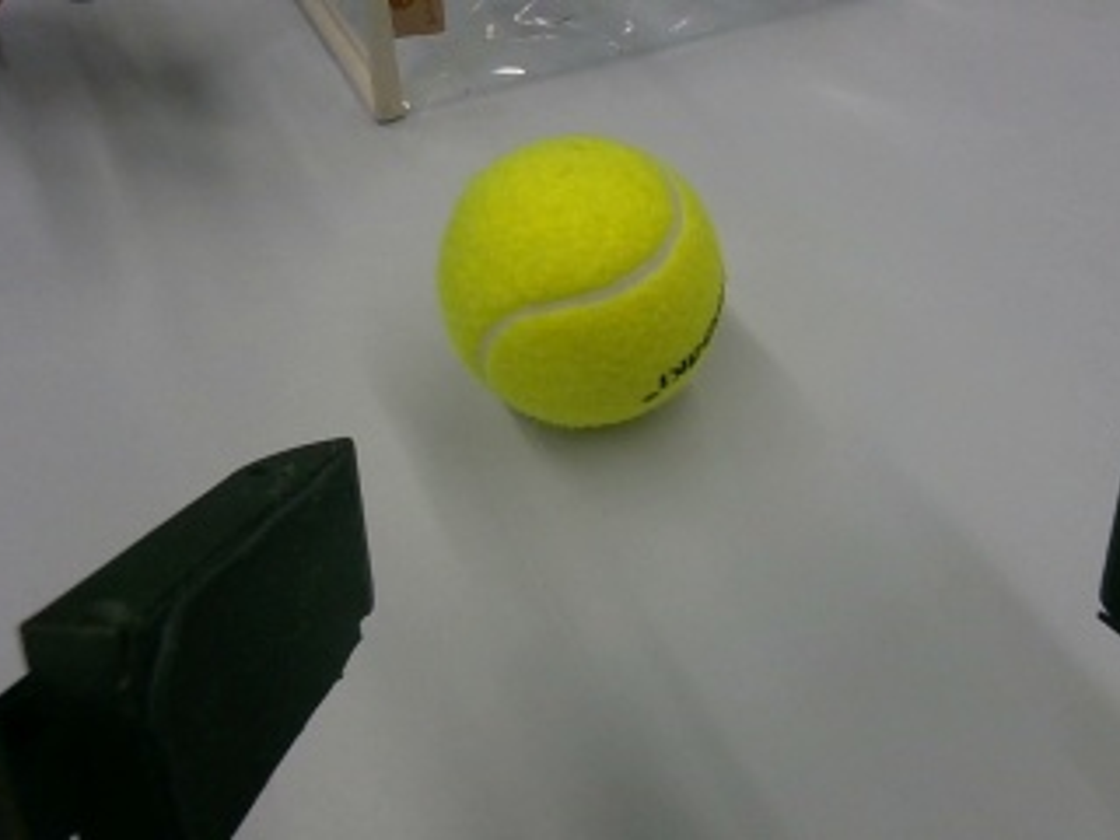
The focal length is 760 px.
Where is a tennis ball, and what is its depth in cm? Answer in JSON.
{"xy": [582, 264], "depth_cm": 15.0}
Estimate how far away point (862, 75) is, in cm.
30.2
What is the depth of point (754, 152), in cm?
27.0
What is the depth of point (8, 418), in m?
0.191
